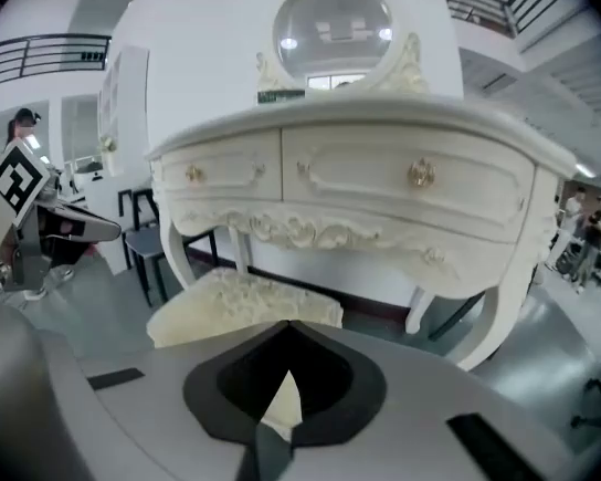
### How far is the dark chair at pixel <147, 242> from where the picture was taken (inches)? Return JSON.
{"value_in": 21.7}

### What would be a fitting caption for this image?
A carved, cream-coloured dressing table seen from a gripper's point of view.

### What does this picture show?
A wide-angle view from a gripper facing an ornate cream dressing table with two drawers, a mirror above it and a patterned padded stool in front, in a bright indoor space with people in the background.

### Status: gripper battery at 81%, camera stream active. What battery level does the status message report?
81%

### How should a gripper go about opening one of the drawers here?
Grip the knob on the drawer's front firmly and pull it slowly straight outward.

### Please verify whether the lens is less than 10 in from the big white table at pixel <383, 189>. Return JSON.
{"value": true}

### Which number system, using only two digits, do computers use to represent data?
Computers use binary, which is made up of 0s and 1s.

